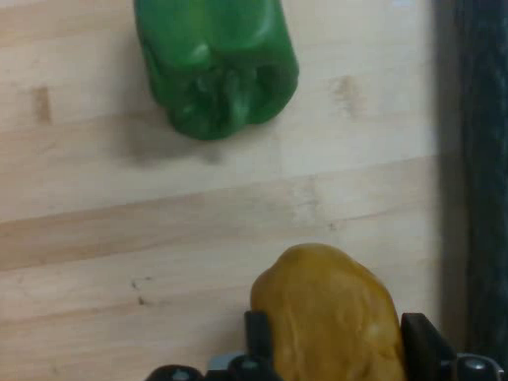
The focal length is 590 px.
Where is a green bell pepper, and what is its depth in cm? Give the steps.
Position in the image: (217, 59)
Endpoints: (147, 70), (298, 70)
Span in the image = 298 − 147 = 151 px
Physical span ≈ 6.5 cm
Depth = focal length × physical span ÷ span in the image = 590 × 6.5 ÷ 151 = 25.4 cm
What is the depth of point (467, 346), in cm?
25.2
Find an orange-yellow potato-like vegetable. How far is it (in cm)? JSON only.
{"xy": [340, 330], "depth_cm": 17.0}
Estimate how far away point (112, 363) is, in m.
0.27
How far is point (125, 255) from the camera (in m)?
0.28
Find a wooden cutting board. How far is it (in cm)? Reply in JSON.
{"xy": [98, 246], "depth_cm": 28.5}
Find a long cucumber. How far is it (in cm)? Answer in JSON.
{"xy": [502, 177], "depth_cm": 24.2}
